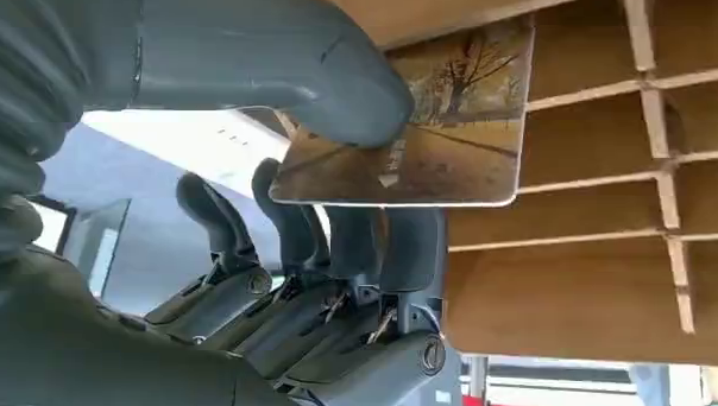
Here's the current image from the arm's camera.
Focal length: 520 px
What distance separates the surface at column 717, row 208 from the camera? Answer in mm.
136 mm
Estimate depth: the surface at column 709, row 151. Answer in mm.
120 mm
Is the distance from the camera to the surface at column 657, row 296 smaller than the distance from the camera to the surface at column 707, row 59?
no
